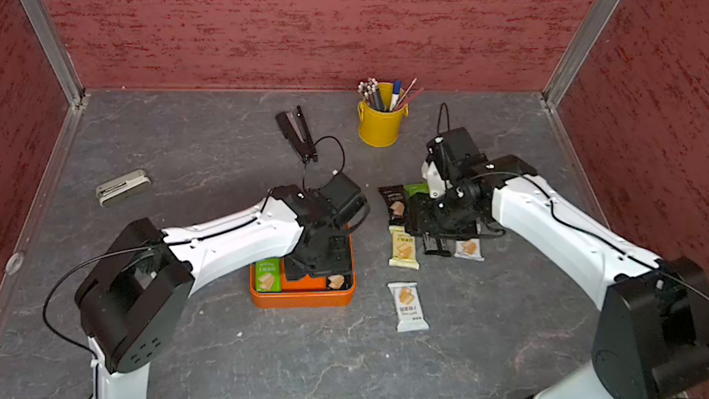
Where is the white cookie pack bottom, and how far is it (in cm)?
(411, 316), 87.6 cm
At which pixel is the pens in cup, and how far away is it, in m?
(391, 95), 1.094 m
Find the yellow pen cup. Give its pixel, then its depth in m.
(381, 129), 1.109 m
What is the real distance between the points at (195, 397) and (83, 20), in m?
0.807
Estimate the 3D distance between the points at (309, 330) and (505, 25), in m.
0.780
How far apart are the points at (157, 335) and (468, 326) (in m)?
0.604
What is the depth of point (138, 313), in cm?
47.4
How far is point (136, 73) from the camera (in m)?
1.233
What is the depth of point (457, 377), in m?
0.827
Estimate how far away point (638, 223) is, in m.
0.978
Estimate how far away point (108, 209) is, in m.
1.024
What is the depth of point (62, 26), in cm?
112.8
